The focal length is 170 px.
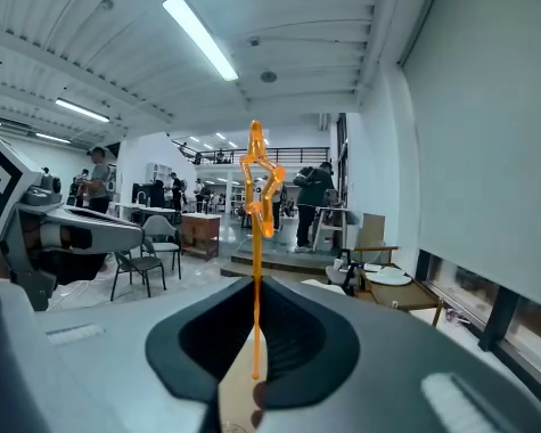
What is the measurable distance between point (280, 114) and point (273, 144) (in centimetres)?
253.5

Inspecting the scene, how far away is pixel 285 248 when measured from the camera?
2988 mm

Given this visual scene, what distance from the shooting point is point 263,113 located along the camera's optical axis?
8.223ft

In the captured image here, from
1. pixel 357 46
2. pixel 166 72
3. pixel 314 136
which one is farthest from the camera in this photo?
pixel 314 136

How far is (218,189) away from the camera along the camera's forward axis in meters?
4.500

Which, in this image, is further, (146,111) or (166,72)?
(146,111)

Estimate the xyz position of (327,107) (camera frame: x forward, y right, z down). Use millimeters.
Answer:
(2242, 894, -1622)

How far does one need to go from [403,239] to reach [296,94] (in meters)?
2.453

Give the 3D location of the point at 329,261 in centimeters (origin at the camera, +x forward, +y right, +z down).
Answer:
(238.8, 83.3, 64.5)

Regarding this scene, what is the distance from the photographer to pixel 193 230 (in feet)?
8.821

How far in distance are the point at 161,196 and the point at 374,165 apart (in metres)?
4.180

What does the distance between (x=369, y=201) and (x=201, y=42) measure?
99.87 inches

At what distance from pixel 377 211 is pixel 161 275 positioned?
271.7cm

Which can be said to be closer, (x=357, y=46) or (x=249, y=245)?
(x=357, y=46)

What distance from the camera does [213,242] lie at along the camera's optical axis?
9.447 feet

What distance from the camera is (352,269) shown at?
51.77 inches

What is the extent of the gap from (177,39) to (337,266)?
9.573ft

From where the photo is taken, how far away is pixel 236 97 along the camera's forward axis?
219.0cm

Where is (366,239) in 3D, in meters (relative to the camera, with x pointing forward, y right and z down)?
(2.027, 1.186, 0.312)

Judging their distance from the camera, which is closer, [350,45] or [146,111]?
[350,45]

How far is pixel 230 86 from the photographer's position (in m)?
1.954

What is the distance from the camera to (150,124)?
9.994 ft

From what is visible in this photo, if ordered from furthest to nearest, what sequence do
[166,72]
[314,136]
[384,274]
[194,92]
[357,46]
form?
[314,136] → [194,92] → [166,72] → [357,46] → [384,274]
